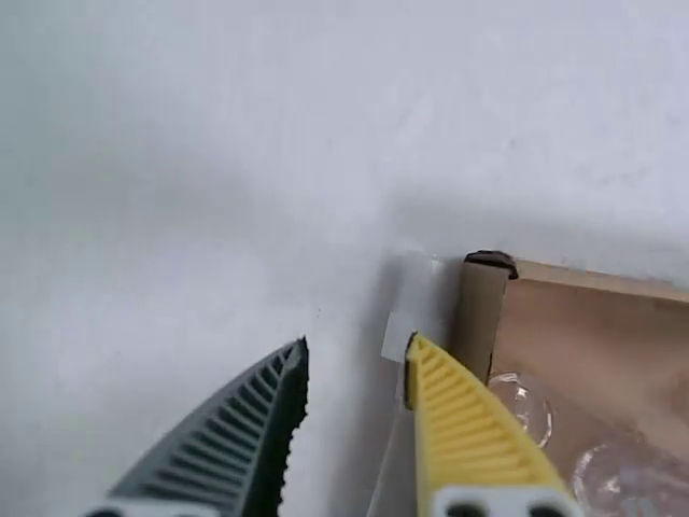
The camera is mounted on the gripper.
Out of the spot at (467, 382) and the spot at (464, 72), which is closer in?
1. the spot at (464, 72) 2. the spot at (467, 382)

2

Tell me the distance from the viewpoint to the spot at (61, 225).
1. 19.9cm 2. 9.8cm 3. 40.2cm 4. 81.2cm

1

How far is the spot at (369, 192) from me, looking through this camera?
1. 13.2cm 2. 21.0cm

2

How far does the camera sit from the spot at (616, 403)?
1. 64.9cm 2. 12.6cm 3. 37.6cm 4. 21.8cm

4

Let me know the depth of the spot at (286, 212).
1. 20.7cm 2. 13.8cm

1

